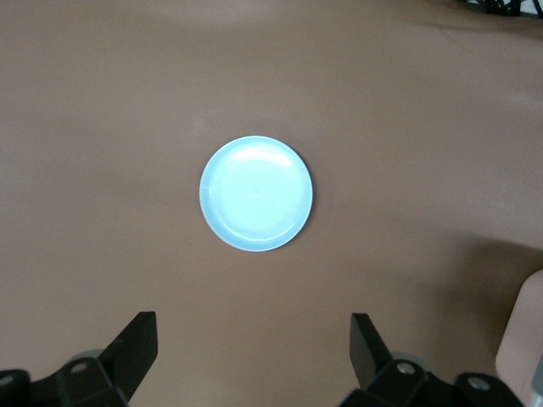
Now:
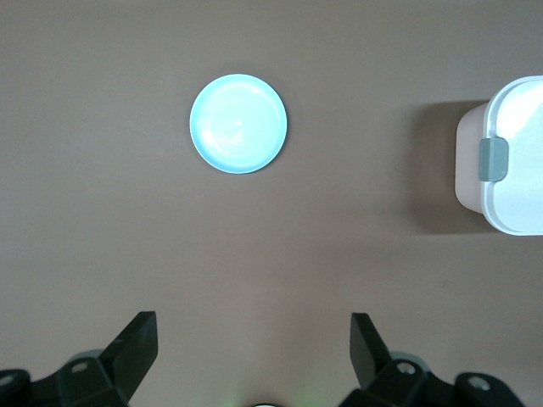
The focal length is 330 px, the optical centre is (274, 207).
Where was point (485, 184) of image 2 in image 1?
[541, 401]
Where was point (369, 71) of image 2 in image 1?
[430, 178]
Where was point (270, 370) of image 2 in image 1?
out of view
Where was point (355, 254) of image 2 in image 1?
[345, 382]
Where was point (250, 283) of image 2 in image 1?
[218, 367]
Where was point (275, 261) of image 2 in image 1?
[252, 354]
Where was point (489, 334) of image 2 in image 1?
out of view
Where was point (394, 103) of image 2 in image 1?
[449, 225]
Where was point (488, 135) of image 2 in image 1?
out of view
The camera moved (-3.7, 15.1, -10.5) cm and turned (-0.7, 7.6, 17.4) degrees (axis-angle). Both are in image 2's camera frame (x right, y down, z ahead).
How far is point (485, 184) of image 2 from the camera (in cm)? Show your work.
In image 1: (541, 401)
Lens distortion: small
Corrected for the turn = (541, 401) rotated by (0.7, -7.6, -17.4) degrees = (513, 304)
Disparity in y = 304 - 184 = 120 px
Pixels from centre = 304 - 207 = 97 px
Depth = (focal length · move down - pixels from centre · move ahead) / disparity = (330 · 15.1 - 97 · (-10.5)) / 120 = (4983 - (-1018.5)) / 120 = 6001.5 / 120 = 50.0 cm
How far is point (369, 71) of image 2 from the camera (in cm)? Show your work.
In image 1: (430, 178)
Lens distortion: small
Corrected for the turn = (430, 178) rotated by (0.7, -7.6, -17.4) degrees = (365, 139)
Disparity in y = 139 - 71 = 68 px
Pixels from centre = 139 - 207 = -68 px
Depth = (focal length · move down - pixels from centre · move ahead) / disparity = (330 · 15.1 - (-68) · (-10.5)) / 68 = (4983 - 714) / 68 = 4269 / 68 = 62.8 cm
